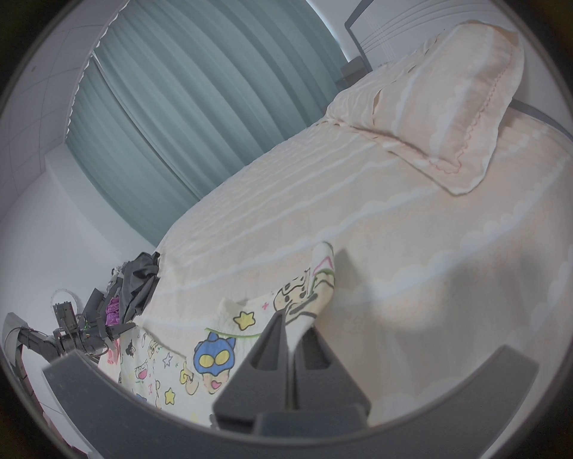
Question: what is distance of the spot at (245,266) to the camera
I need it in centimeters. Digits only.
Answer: 20.4

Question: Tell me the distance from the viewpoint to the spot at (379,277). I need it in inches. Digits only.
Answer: 3.9

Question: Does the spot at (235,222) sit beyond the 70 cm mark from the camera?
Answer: no

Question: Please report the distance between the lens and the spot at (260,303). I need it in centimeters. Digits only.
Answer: 13.5

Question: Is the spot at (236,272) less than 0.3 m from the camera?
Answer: yes

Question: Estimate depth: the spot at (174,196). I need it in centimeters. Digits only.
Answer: 145.6

